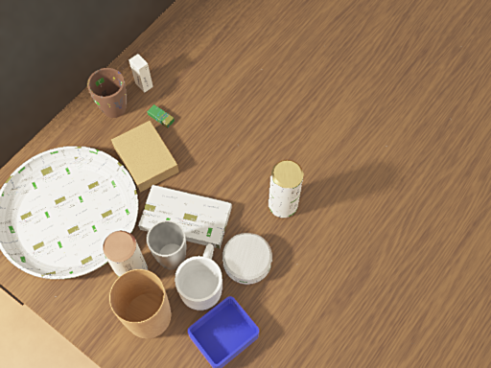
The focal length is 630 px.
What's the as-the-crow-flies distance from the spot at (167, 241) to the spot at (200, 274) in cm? Roughly 8 centimeters
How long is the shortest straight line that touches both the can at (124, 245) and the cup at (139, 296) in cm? Roughly 2 centimeters
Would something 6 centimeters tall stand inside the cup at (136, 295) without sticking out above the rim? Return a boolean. True
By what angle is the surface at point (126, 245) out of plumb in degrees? Roughly 90°
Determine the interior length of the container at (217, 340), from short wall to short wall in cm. Roughly 9 centimeters
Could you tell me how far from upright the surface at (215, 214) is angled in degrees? Roughly 90°
